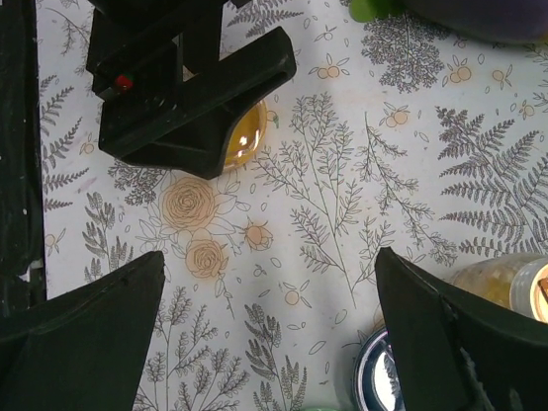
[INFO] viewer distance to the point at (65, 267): 10.7 inches
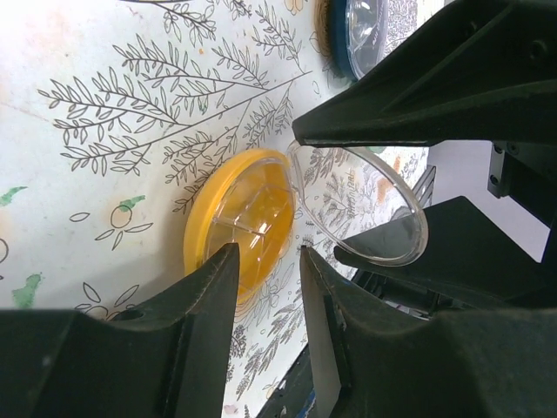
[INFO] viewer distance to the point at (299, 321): 10.3 inches
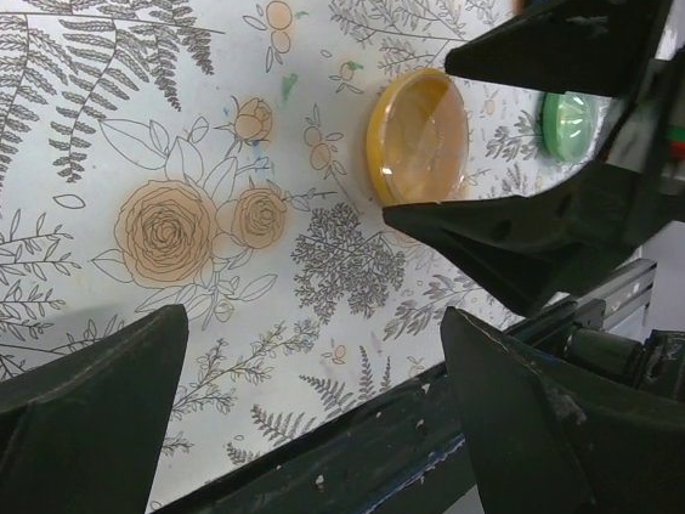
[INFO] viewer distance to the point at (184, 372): 7.4 inches
